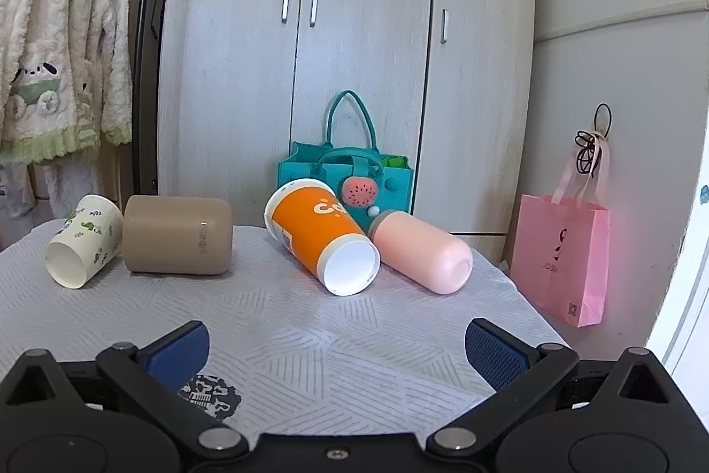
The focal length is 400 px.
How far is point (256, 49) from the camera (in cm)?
91.3
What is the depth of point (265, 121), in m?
0.98
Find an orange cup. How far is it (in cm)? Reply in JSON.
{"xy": [321, 243], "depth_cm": 36.6}
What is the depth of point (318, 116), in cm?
99.4
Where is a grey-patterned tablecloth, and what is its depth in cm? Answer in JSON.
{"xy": [278, 342], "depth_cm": 28.9}
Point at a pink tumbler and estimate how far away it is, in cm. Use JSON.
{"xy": [422, 254], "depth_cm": 38.7}
